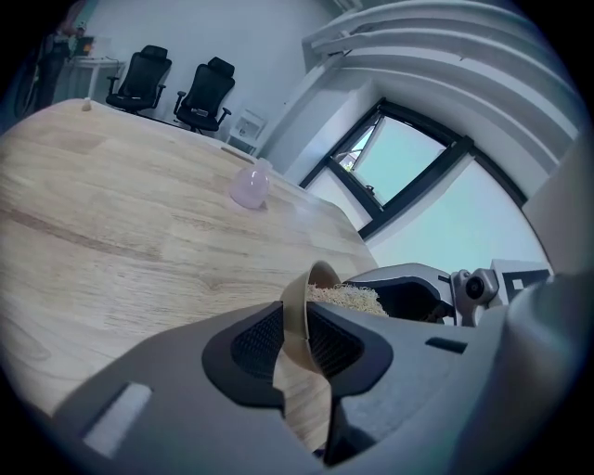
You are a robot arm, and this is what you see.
Depth comparison of the scrubber near 350,297 and the spot at pixel 361,150: the farther is the spot at pixel 361,150.
The estimated depth of the spot at pixel 221,190 from the camera is 25.4 cm.
Along the camera's viewing axis, the spot at pixel 351,150 is 136.0 cm out.
